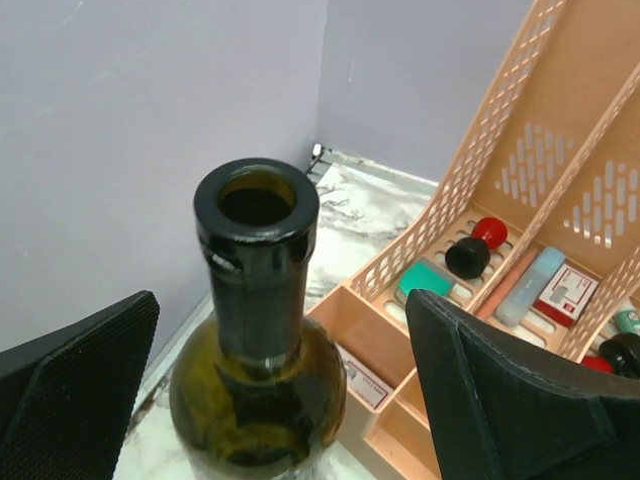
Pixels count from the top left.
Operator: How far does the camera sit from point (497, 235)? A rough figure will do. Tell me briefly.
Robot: Point (497, 235) has a depth from the camera of 474 mm.
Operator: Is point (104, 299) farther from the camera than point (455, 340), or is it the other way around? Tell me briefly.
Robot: Of point (104, 299) and point (455, 340), the more remote from the camera is point (104, 299).
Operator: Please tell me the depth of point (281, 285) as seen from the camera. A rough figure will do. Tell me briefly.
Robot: In this image, the depth of point (281, 285) is roughly 109 mm.
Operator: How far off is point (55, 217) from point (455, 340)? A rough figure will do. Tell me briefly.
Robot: Point (55, 217) lies at a distance from point (455, 340) of about 234 mm.
